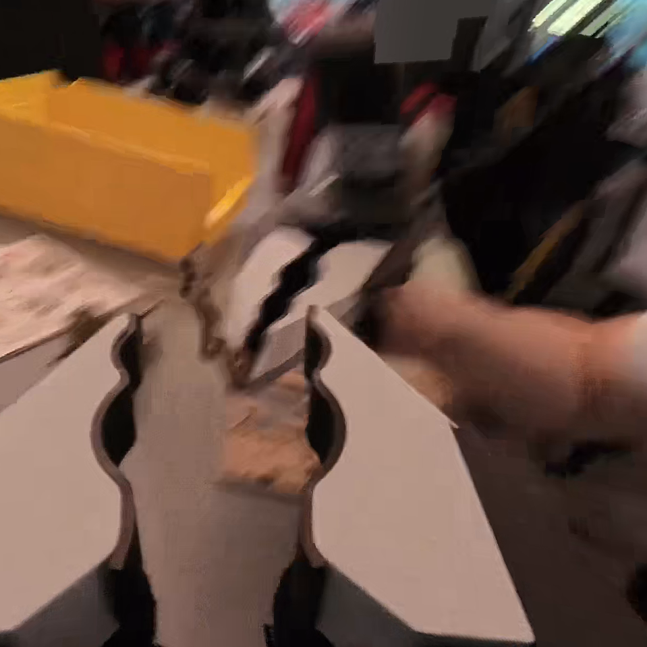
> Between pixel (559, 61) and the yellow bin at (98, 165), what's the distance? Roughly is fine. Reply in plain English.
I get 135cm.
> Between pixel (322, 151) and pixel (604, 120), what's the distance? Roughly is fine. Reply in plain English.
I get 70cm.
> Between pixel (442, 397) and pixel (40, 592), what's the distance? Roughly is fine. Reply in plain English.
I get 44cm.
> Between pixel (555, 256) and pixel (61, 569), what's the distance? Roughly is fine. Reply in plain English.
I get 147cm.
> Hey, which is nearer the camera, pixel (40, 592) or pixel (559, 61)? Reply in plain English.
Pixel (40, 592) is closer.
